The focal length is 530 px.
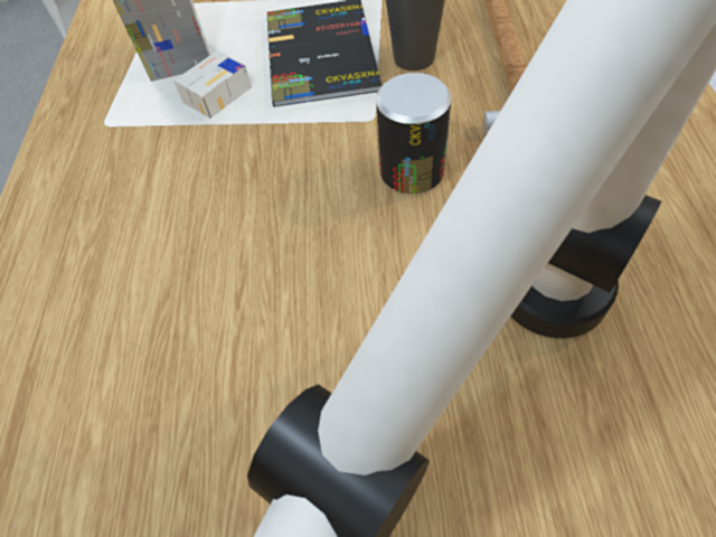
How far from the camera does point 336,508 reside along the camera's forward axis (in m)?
0.30

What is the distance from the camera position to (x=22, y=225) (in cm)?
60.9

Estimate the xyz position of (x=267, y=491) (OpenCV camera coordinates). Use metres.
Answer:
(-0.054, 0.134, 0.318)

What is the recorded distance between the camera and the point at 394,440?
0.29m

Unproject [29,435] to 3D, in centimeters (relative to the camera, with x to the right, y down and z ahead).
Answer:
(-29.2, 14.9, 46.9)

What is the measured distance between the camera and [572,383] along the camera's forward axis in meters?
0.46

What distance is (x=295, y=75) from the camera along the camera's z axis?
71.0 cm

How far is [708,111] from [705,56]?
0.44 m

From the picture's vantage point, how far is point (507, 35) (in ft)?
2.29

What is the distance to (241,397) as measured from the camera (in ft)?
1.56

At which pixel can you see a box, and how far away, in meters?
(213,84), 0.669 meters

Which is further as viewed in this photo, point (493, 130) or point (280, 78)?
point (280, 78)

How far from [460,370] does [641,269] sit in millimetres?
332

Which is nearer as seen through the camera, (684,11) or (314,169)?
(684,11)

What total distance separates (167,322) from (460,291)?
35.9 cm

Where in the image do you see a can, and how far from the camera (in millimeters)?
(413, 132), 512 millimeters

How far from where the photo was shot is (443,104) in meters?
0.51

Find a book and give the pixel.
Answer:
[320, 53]

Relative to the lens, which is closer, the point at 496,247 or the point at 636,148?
the point at 496,247

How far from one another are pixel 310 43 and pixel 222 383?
1.651 feet
